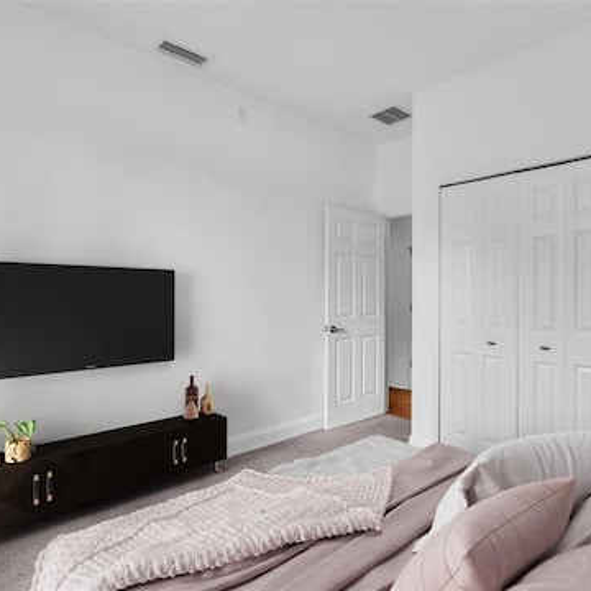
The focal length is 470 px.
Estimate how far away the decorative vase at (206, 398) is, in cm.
343.9
